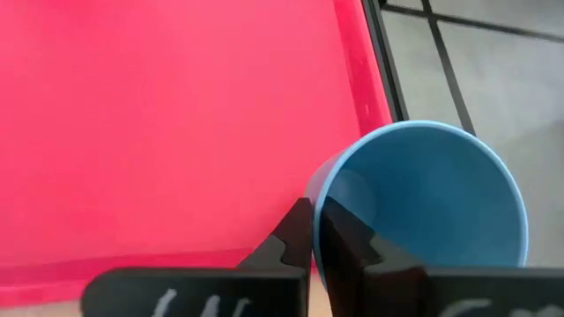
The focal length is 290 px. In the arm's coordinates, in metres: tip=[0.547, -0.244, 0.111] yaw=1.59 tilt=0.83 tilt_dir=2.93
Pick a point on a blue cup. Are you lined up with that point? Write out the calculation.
Blue cup: pixel (419, 180)
Where the gripper would land if lowered vertically: (310, 209)
Offset right in the image: about 0.054 m
Offset up in the image: about 0.018 m
Image right, in the arm's axes = (cos(yaw), sin(yaw)) = (cos(1.59), sin(1.59)) = (-0.019, 1.000)
Image up, in the arm's axes = (-sin(yaw), cos(yaw)) = (-1.000, -0.019)
Move = offset right * image right + offset up * image up = 0.054 * (-0.019, 1.000) + 0.018 * (-1.000, -0.019) = (-0.019, 0.054) m
New position = tip + move = (0.547, -0.244) + (-0.019, 0.054) = (0.528, -0.190) m
Length of the move = sqrt((-0.019)^2 + 0.054^2) = 0.057 m
Lined up (within 0.02 m)? 0.057 >= 0.02, so no
